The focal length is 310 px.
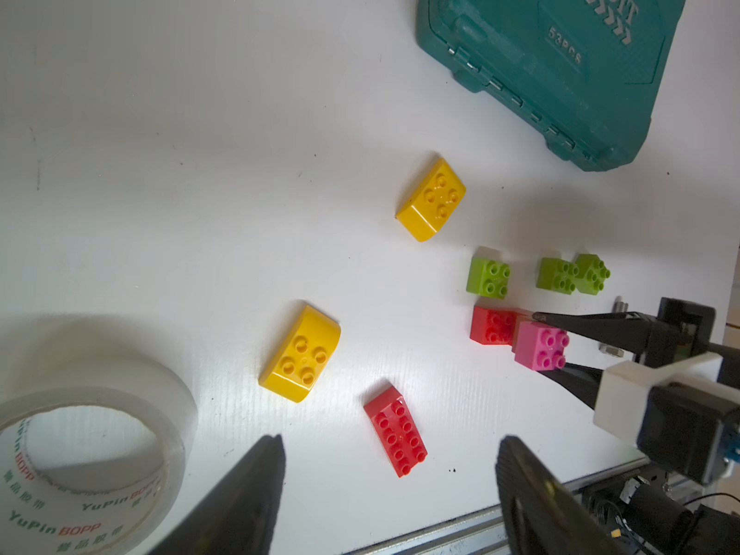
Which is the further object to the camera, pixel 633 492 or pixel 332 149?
pixel 633 492

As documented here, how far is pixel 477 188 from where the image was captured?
0.923 ft

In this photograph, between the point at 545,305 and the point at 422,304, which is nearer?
the point at 422,304

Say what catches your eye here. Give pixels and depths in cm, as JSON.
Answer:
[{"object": "small red brick", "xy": [493, 324], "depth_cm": 27.9}, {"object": "long red brick", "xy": [394, 441], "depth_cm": 25.3}]

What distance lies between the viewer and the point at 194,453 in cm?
22.3

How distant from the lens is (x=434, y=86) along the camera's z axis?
0.26m

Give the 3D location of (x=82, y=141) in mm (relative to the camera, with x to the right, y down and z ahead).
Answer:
(-161, -72, 186)

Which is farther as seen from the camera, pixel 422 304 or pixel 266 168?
pixel 422 304

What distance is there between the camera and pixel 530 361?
0.23 meters

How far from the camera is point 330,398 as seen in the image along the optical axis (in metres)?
0.25

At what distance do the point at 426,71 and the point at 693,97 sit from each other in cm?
41.9

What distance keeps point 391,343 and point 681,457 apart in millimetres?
185

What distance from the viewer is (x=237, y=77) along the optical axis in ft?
0.68

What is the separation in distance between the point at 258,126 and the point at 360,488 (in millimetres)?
282

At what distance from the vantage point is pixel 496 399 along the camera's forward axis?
31.7 centimetres

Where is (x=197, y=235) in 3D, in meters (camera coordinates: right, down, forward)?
(-0.111, -0.026, 0.210)

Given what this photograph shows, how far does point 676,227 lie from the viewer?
40.3cm

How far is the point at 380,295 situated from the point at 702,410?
19.5cm
